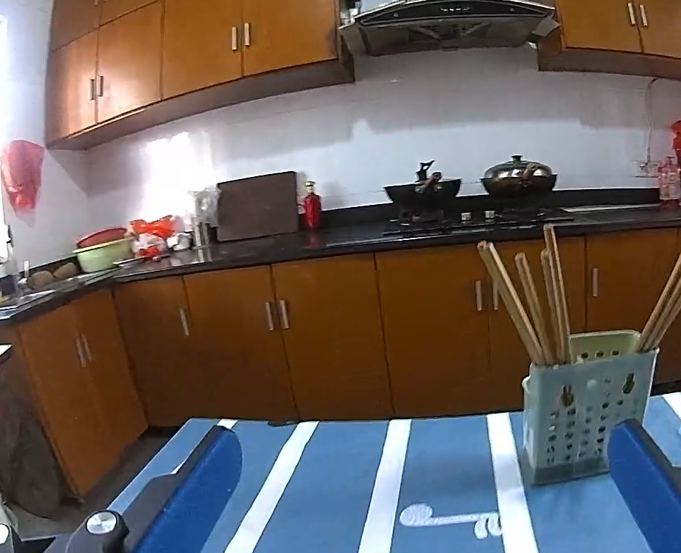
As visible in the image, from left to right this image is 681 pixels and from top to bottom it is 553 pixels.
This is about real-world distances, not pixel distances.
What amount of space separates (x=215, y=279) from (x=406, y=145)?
105.4cm

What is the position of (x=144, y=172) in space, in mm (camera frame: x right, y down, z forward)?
(-1110, -573, 2252)

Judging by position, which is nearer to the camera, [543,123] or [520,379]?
[520,379]

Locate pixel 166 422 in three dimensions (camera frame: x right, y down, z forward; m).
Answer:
(-0.821, 0.646, 1.844)

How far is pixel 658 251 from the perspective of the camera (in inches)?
53.19

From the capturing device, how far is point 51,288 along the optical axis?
5.571ft

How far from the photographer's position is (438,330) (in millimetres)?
1553

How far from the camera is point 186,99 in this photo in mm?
1832

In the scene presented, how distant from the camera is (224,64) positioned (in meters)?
1.694

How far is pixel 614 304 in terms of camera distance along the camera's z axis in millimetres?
1422

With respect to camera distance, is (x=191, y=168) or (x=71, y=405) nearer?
(x=71, y=405)

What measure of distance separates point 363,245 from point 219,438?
4.722ft

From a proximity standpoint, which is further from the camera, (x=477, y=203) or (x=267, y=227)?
(x=267, y=227)

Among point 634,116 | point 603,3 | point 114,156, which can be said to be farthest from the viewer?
point 114,156

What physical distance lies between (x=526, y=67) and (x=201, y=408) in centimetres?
215.3

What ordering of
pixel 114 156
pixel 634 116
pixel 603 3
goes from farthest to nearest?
pixel 114 156, pixel 634 116, pixel 603 3

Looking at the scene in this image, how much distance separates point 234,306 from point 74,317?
25.96 inches

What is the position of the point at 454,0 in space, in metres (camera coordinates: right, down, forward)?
(0.380, -1.060, 1.406)

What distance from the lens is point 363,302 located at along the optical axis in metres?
1.575

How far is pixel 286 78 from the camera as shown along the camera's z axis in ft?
5.903

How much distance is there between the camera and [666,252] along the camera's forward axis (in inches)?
52.98

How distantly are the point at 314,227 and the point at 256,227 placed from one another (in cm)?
29.0

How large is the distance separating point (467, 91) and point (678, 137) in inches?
43.68
